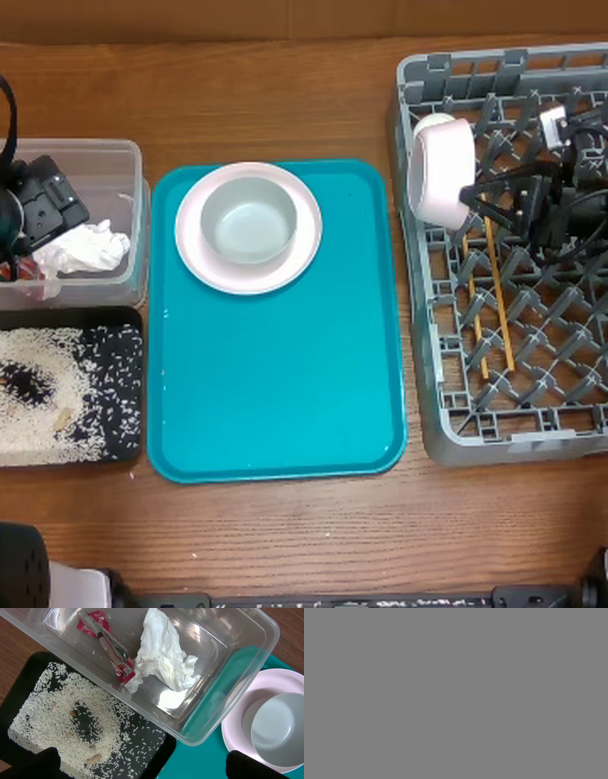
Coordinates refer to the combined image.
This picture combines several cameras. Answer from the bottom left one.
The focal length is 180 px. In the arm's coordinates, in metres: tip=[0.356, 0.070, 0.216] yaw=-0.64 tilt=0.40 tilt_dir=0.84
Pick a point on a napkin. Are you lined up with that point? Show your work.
Napkin: pixel (165, 652)
Going straight down, the gripper lands at: (138, 707)
Gap right in the picture ≈ 0.038 m
Gap up in the picture ≈ 0.089 m
Picture right, in the arm's axes = (cos(yaw), sin(yaw)) = (cos(-0.64), sin(-0.64)) = (0.802, -0.597)
Picture up, in the arm's axes = (-sin(yaw), cos(yaw)) = (0.597, 0.802)
Move = gap right * picture right + gap up * picture up = 0.038 * (0.802, -0.597) + 0.089 * (0.597, 0.802) = (0.084, 0.049) m
New position = tip + move = (0.356, 0.070) + (0.084, 0.049) = (0.440, 0.119) m
Length of the move = sqrt(0.084^2 + 0.049^2) = 0.097 m
Lined up (within 0.02 m)? 0.097 >= 0.02, so no
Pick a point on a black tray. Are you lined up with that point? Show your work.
Black tray: pixel (148, 760)
Going straight down, the gripper lands at: (138, 707)
Gap right in the picture ≈ 0.021 m
Gap up in the picture ≈ -0.098 m
Picture right, in the arm's axes = (cos(yaw), sin(yaw)) = (cos(-0.64), sin(-0.64)) = (0.802, -0.597)
Picture up, in the arm's axes = (-sin(yaw), cos(yaw)) = (0.597, 0.802)
Move = gap right * picture right + gap up * picture up = 0.021 * (0.802, -0.597) + (-0.098) * (0.597, 0.802) = (-0.042, -0.091) m
New position = tip + move = (0.356, 0.070) + (-0.042, -0.091) = (0.314, -0.021) m
Length of the move = sqrt((-0.042)^2 + (-0.091)^2) = 0.100 m
Lined up (within 0.02 m)? 0.100 >= 0.02, so no
